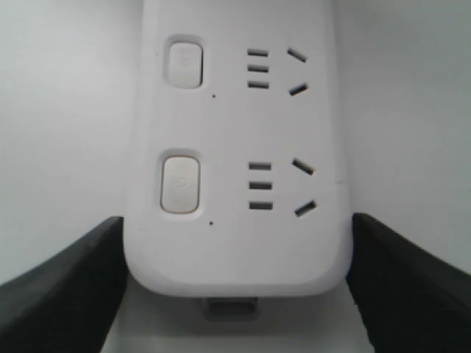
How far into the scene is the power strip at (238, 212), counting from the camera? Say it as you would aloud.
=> one hundred seven millimetres
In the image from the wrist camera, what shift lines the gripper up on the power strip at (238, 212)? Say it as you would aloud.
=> left by zero millimetres / up by nineteen millimetres
